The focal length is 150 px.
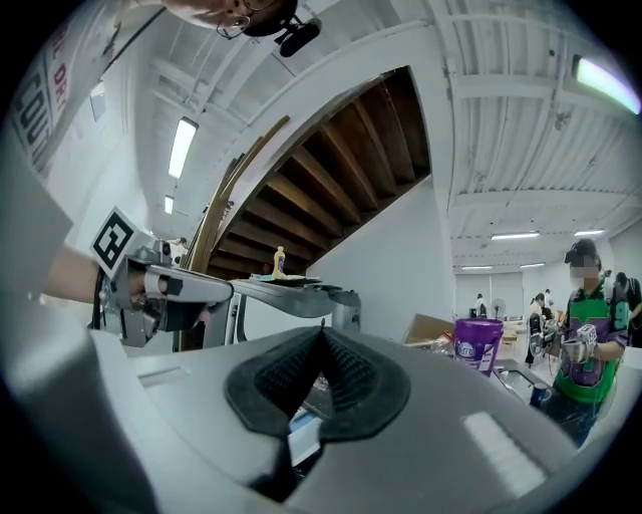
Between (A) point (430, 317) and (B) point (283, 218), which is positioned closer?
(A) point (430, 317)

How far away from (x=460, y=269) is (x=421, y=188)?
4.844m

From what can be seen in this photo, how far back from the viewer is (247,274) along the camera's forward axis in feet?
5.906

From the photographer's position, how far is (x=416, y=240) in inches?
58.99

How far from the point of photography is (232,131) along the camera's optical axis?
131.3 centimetres

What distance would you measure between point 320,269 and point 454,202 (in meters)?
2.302

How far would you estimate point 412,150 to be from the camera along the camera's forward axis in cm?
132.1

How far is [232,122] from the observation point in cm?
106.6

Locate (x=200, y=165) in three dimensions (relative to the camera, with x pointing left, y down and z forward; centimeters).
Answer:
(192.4, -134.4, 178.0)

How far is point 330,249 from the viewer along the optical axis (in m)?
2.027

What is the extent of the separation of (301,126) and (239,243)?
1.264m

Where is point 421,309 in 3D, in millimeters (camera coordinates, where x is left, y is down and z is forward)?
(-970, 576, 1293)

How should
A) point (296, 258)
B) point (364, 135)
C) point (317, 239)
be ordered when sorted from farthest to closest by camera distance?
point (296, 258), point (317, 239), point (364, 135)

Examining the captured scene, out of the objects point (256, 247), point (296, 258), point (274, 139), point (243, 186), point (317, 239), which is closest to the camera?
point (274, 139)

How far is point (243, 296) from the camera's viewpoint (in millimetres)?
632

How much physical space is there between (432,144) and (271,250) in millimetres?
2069

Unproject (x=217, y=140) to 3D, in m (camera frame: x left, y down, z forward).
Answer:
(1.338, -1.400, 1.412)

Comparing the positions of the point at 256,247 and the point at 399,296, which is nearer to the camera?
the point at 399,296

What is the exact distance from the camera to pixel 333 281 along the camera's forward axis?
1.876 m

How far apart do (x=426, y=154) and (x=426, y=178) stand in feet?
1.089

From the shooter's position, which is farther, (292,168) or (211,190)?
(211,190)

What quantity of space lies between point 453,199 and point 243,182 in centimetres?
284.5

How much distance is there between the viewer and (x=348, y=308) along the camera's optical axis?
1.247 meters
